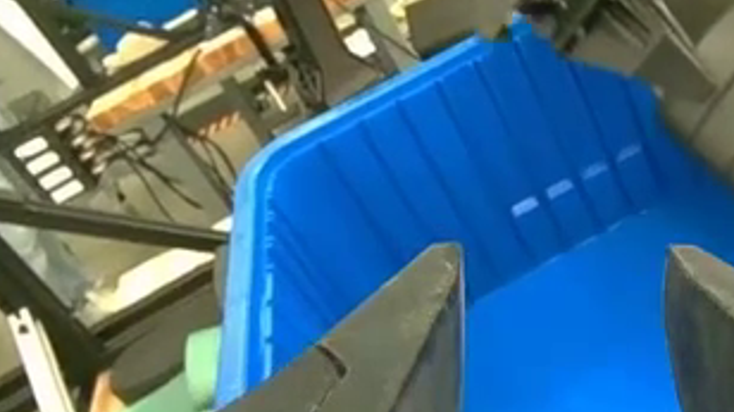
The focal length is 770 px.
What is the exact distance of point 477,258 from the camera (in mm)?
602

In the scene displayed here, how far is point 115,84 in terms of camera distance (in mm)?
1910

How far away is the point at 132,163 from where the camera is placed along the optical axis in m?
1.950

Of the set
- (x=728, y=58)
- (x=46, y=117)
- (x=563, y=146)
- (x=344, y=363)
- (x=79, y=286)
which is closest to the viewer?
(x=344, y=363)

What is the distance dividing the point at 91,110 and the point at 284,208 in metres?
1.482

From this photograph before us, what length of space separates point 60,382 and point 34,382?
21 mm

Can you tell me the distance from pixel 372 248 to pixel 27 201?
397 millimetres

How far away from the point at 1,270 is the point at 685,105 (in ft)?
2.207

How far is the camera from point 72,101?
190.6cm

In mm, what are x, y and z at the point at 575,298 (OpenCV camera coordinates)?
(155, 69, 566)

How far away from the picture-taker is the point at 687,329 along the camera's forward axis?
0.093 m

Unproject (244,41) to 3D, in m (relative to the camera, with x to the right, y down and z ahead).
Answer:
(-0.260, -0.361, 1.743)

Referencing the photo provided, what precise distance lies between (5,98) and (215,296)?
4.976 ft

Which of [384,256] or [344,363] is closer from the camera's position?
[344,363]

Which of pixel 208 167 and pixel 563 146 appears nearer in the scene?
pixel 563 146

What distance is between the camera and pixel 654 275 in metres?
0.540

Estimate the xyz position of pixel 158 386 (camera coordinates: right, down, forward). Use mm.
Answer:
(-180, 159, 749)

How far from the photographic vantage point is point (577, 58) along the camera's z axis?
14.53 inches

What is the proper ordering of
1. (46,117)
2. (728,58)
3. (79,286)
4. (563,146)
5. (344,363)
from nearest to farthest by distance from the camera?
(344,363) < (728,58) < (563,146) < (79,286) < (46,117)

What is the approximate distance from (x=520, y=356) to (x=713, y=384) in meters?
0.479

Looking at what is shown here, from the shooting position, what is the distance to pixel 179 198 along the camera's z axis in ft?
6.567

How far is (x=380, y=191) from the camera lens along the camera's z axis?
56.6cm
